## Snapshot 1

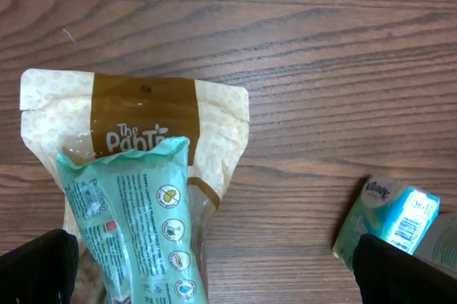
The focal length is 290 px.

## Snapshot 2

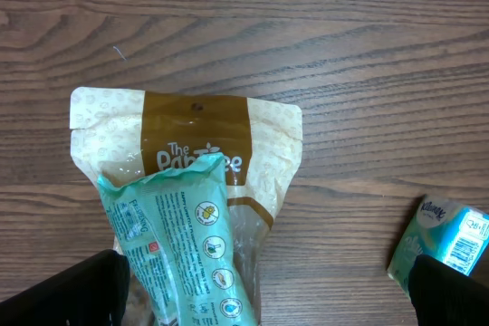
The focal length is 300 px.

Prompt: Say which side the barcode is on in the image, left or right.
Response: Right

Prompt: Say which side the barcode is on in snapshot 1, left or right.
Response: Right

